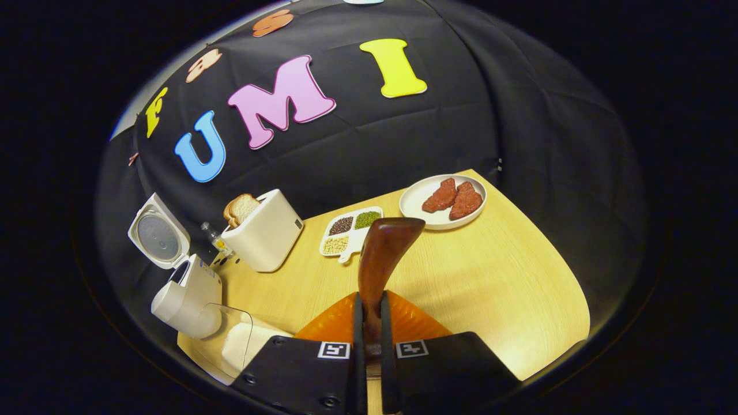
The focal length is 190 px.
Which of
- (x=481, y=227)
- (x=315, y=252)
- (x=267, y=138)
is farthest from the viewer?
(x=267, y=138)

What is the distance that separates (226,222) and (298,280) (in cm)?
60.3

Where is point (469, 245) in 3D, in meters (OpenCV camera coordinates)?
(0.170, 0.065, 0.276)

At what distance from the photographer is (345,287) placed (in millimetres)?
305

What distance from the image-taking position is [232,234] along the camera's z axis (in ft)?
1.13

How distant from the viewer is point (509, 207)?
297 millimetres

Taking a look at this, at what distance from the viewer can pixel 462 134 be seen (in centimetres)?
53.1

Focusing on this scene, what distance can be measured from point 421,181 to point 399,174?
0.18 m

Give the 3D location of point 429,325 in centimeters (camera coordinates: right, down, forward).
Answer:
(3.5, 7.5, 8.3)

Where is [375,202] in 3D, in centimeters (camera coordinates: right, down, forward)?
(1.7, -3.0, 51.7)

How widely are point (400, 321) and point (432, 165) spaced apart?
60.3cm

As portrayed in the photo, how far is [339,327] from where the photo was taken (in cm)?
8.6

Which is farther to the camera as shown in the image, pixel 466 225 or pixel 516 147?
pixel 516 147

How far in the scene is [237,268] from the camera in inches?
19.28

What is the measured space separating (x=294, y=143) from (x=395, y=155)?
1.114ft

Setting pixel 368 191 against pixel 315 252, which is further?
pixel 368 191

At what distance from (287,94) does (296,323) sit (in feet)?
2.28

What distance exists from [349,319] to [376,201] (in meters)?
0.44

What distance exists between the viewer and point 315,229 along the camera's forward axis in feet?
1.71

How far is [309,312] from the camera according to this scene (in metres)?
0.27

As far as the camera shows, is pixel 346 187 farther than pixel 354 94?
Yes

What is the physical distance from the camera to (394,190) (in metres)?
0.65

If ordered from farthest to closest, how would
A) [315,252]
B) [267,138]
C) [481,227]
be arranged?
1. [267,138]
2. [315,252]
3. [481,227]
